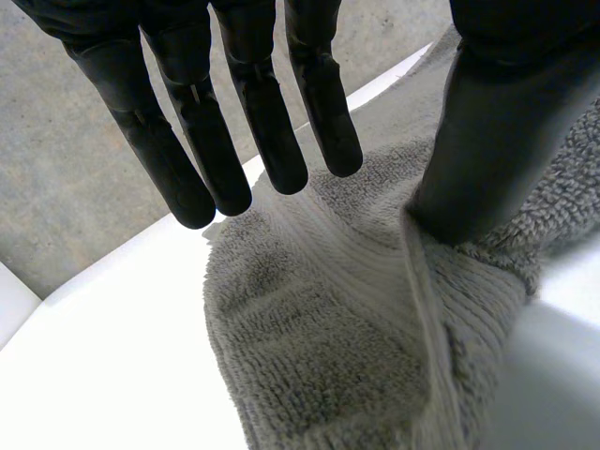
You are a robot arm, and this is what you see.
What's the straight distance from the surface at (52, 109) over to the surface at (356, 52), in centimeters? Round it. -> Around 52 cm
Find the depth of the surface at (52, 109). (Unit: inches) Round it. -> Around 22 in
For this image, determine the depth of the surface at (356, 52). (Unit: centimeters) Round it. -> Around 67 cm
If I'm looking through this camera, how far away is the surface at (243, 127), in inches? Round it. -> Around 26 in
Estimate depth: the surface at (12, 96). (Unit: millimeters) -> Around 543 mm
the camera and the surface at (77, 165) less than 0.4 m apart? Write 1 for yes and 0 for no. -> 0
